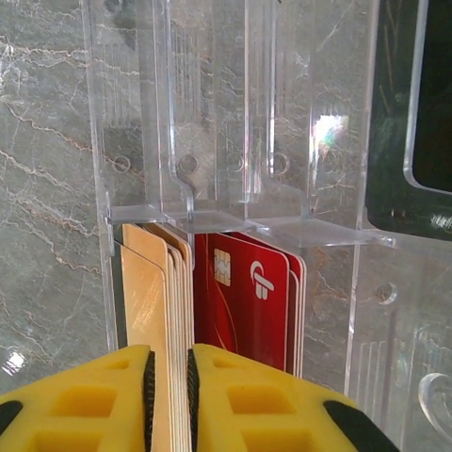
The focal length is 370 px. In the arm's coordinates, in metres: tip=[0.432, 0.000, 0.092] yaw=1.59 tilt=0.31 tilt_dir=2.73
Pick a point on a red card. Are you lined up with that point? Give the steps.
Red card: at (241, 277)
Going straight down, the gripper lands at: (163, 324)
Offset right in the image ≈ 0.023 m
Offset up in the image ≈ 0.017 m
Image right, in the arm's axes = (cos(yaw), sin(yaw)) = (cos(1.59), sin(1.59)) = (-0.019, 1.000)
Image up, in the arm's axes = (-sin(yaw), cos(yaw)) = (-1.000, -0.019)
Move = offset right × image right + offset up × image up = 0.023 × (-0.019, 1.000) + 0.017 × (-1.000, -0.019) = (-0.017, 0.023) m
New position = tip + move = (0.432, 0.000) + (-0.017, 0.023) = (0.415, 0.023) m
Length of the move = √((-0.017)² + 0.023²) = 0.029 m
Lined up (within 0.02 m)? 0.029 ≥ 0.02, so no
